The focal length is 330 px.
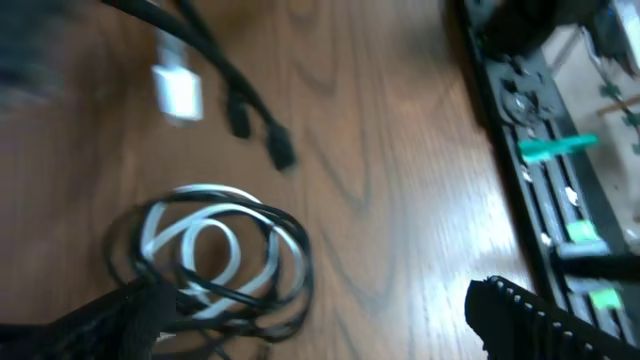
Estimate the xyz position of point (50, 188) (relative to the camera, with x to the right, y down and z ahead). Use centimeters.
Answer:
(-28.8, 0.9, 34.1)

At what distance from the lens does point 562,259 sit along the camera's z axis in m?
0.31

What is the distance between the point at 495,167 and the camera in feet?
1.16

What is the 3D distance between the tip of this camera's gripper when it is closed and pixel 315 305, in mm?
238

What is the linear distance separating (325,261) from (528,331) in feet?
0.86

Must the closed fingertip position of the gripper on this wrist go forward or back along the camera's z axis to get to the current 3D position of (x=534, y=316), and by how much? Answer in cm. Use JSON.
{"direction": "back", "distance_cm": 2.6}

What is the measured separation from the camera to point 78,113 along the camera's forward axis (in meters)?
0.36

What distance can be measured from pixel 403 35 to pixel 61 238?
438 millimetres

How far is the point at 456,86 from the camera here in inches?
14.79

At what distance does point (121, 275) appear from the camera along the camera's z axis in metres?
0.32

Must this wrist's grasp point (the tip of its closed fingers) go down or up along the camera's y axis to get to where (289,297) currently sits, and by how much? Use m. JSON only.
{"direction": "down", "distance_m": 0.081}

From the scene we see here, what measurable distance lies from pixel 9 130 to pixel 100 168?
0.379 feet

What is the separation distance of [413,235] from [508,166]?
12.6 centimetres

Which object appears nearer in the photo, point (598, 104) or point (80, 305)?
point (80, 305)

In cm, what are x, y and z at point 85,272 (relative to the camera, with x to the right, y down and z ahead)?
(-23.6, 9.2, 32.1)

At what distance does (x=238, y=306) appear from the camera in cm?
31.4

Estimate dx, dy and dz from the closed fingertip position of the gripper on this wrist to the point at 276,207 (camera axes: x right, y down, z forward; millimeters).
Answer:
(-47, -5, 243)

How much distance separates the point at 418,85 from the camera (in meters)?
0.38

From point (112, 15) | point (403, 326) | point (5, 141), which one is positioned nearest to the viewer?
point (403, 326)

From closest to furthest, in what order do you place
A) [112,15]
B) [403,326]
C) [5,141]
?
1. [403,326]
2. [5,141]
3. [112,15]

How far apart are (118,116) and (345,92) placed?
0.843 ft

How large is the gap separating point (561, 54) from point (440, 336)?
0.35 metres

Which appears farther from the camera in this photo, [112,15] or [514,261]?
[112,15]

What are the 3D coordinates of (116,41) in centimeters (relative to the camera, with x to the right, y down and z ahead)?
(-24.6, -16.6, 38.4)

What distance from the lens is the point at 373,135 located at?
0.36 m

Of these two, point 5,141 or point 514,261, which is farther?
point 5,141

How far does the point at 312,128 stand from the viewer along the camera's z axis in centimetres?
36.1
